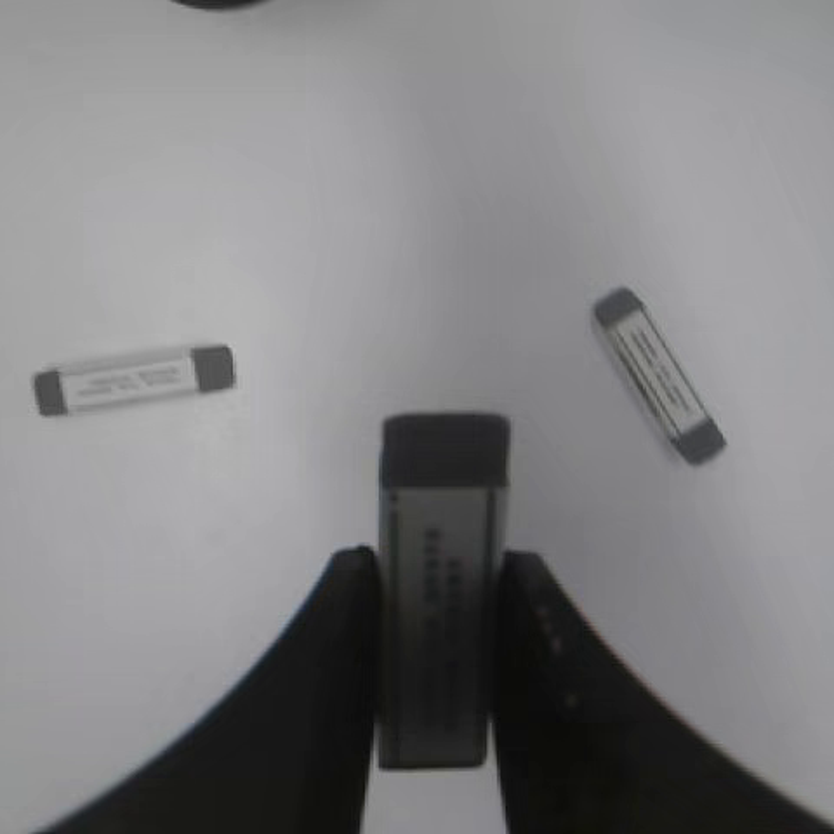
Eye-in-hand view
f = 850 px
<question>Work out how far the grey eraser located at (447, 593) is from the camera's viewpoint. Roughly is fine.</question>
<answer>11 centimeters, roughly.</answer>
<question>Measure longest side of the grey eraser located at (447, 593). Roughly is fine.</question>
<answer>Estimated 5 centimeters.</answer>
